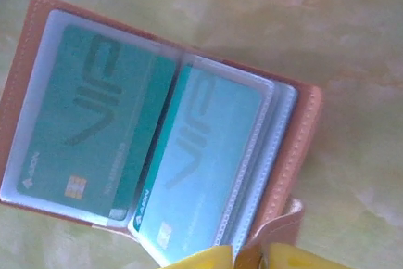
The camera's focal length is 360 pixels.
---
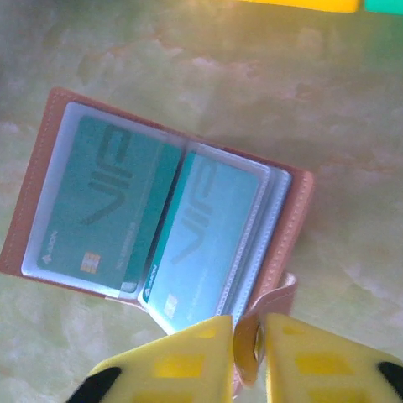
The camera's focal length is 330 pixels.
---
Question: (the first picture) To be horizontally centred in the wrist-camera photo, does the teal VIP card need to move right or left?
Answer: right

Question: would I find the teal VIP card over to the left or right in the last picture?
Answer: left

